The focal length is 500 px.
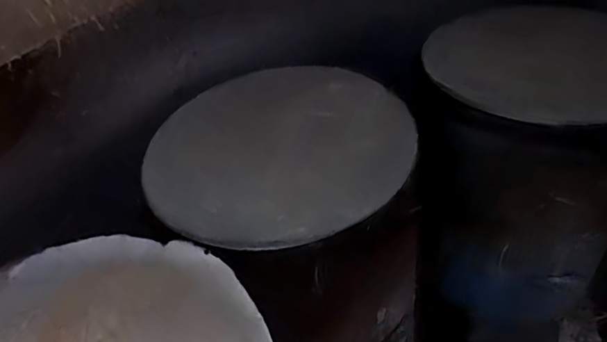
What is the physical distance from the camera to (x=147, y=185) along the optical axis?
68.5 cm

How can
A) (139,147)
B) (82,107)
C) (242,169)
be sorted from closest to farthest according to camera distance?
(242,169), (82,107), (139,147)

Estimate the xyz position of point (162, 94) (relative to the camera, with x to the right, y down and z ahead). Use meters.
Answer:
(-0.255, -0.139, 0.914)

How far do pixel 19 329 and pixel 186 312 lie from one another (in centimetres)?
16.4

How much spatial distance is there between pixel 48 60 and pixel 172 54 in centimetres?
23.6

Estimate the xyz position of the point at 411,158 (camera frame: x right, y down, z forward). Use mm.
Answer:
(145, -17, 673)

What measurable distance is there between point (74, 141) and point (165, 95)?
194 millimetres

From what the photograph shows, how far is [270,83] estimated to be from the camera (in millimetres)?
800

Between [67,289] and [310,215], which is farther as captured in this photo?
[310,215]

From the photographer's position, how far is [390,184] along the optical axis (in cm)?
62.9

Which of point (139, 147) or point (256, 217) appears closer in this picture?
point (256, 217)

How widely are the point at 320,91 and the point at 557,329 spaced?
2.557 feet

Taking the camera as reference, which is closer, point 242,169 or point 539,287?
point 242,169

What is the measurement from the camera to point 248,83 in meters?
0.794

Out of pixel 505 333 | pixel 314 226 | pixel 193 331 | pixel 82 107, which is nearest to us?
pixel 193 331

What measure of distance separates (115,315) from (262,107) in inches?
15.75

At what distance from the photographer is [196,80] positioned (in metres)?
0.966

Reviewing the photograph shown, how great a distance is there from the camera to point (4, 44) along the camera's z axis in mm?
917

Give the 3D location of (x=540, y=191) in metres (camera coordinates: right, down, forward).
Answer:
(0.386, 0.033, 0.818)

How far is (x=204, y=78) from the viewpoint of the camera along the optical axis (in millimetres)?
969

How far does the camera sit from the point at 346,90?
2.601 ft

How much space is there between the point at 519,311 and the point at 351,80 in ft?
2.084

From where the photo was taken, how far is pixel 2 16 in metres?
0.893
